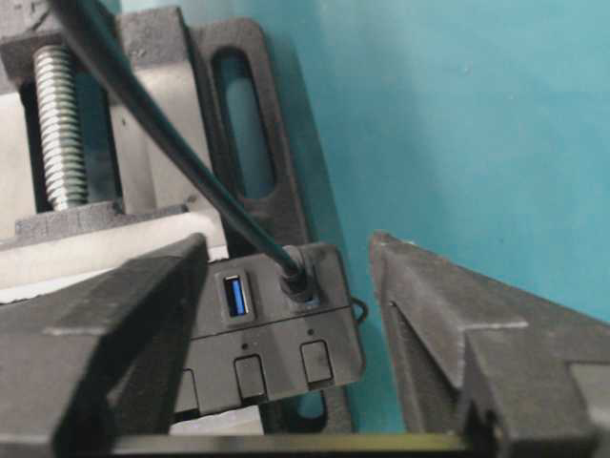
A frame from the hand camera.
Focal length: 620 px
Work out how far the spot at pixel (108,232) is from the camera's viewpoint. In cm, please.
Approximately 19.6 centimetres
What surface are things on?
A plain teal surface
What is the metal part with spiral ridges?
It is a threaded screw rod.
Give the depth of the spot seen at (297,273) relative to the camera. In cm, please.
Approximately 16.3 centimetres
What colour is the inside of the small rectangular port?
Blue
